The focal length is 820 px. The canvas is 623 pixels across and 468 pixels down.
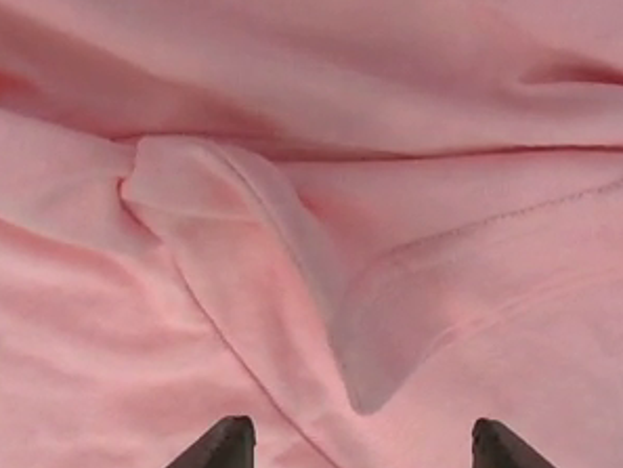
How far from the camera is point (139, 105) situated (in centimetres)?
16.8

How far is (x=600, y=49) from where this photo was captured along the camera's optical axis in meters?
0.183

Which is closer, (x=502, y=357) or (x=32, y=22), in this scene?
(x=32, y=22)

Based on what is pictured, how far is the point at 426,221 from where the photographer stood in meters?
0.190

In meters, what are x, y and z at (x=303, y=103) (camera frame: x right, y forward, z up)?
(-0.001, 0.173, 0.026)

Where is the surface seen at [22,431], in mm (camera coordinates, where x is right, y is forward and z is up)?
(-68, 194, -47)

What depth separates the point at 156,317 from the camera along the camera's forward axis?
18.9cm

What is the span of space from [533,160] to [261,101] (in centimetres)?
6.3

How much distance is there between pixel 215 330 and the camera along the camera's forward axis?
192mm

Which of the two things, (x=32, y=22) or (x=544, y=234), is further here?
(x=544, y=234)

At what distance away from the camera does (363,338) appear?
177mm

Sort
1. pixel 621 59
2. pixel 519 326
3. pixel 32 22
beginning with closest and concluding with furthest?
pixel 32 22 → pixel 621 59 → pixel 519 326

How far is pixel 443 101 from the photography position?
17.8 cm

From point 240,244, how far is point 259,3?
0.051 meters

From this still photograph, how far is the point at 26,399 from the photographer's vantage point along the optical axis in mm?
192

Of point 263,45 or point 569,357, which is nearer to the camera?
point 263,45

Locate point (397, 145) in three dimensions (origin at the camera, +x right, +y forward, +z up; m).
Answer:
(0.019, 0.181, 0.019)

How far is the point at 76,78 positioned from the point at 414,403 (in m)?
0.114

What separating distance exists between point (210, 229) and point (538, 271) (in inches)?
3.14

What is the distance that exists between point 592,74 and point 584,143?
0.016 m

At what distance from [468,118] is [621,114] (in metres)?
0.038

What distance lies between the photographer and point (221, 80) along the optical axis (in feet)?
0.548

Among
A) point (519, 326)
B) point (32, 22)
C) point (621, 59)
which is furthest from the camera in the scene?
point (519, 326)
